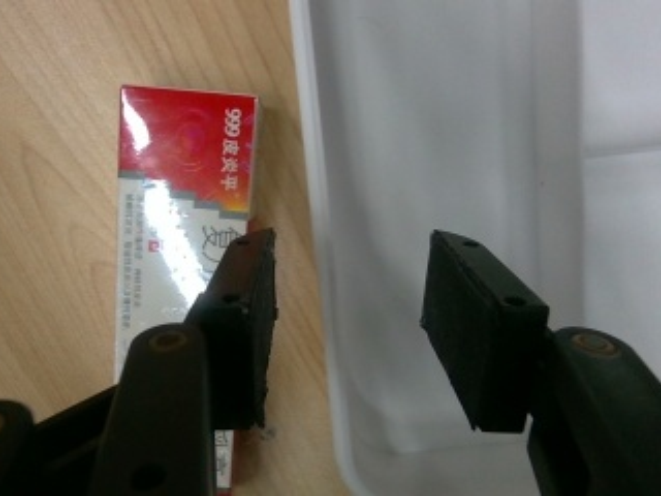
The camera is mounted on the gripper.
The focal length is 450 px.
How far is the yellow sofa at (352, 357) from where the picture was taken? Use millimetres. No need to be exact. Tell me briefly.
The camera can't see the yellow sofa from here.
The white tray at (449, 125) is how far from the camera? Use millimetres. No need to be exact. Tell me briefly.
In this image, the depth of the white tray at (449, 125) is roughly 155 mm.
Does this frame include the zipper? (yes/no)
No
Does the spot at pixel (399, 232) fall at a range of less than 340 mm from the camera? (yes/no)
Yes
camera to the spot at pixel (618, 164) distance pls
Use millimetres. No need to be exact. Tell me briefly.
Along the camera's viewing axis, the spot at pixel (618, 164) is 161 mm out.
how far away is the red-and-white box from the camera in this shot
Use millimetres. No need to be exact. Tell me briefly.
In camera coordinates, the red-and-white box has a depth of 130 mm.
